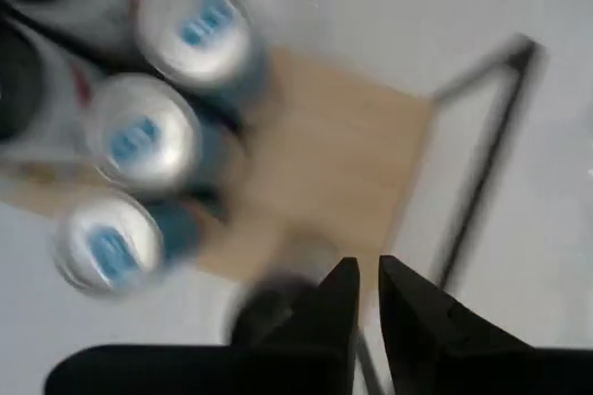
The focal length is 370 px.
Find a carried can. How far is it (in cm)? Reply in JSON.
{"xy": [127, 238], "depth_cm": 17.0}
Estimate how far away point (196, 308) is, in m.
0.350
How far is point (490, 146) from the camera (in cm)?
35.2
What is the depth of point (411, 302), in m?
0.074
